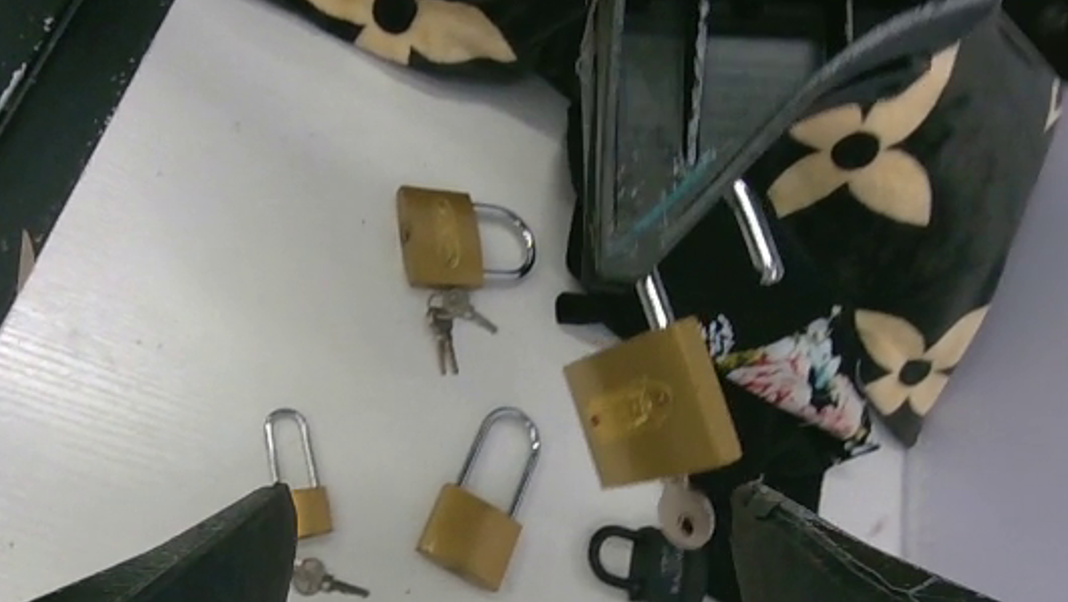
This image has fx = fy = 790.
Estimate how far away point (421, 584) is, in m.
0.46
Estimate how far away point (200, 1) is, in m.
0.47
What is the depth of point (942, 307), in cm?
64.6
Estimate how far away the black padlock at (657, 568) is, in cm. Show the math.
Real size ≈ 8.5 cm
Endpoints: (590, 544), (704, 586)
Size in the image = √((704 − 590)² + (586 − 544)²) = 121 px
Distance = focal length × real size ÷ size in the image = 790 × 8.5 ÷ 121 = 55.5 cm
